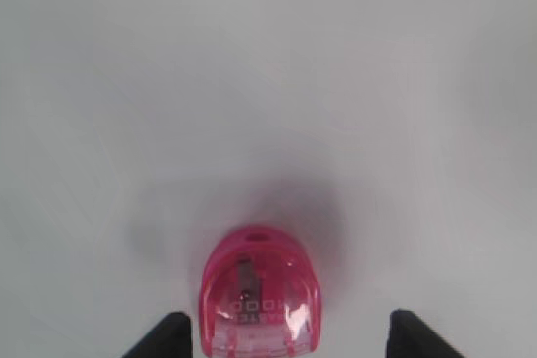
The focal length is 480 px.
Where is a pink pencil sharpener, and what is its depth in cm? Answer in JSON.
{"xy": [260, 303], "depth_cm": 13.9}
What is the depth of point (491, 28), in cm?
13.9
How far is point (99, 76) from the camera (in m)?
0.132
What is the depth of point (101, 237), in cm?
14.5
